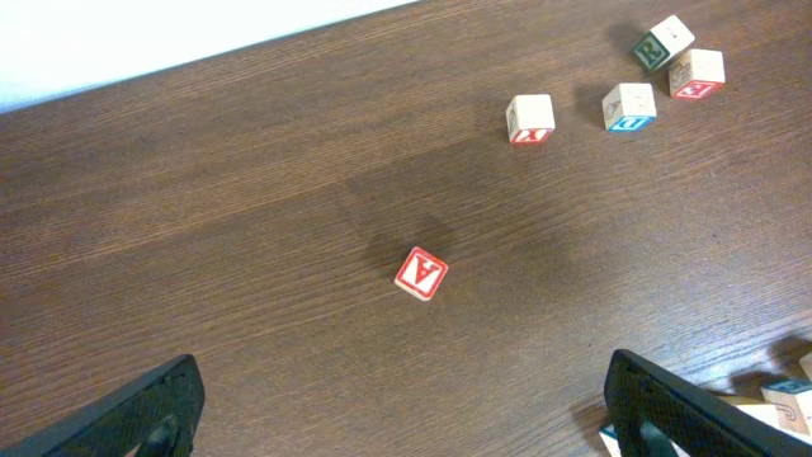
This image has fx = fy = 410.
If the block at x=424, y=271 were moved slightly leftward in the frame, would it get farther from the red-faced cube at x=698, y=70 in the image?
yes
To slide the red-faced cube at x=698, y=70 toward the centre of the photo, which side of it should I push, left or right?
right
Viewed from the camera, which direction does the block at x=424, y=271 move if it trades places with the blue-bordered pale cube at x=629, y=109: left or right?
right
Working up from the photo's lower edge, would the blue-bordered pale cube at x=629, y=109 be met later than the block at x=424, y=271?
yes
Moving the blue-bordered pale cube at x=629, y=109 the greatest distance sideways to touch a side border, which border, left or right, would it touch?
left
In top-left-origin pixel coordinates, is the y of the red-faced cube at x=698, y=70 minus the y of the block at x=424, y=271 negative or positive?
negative
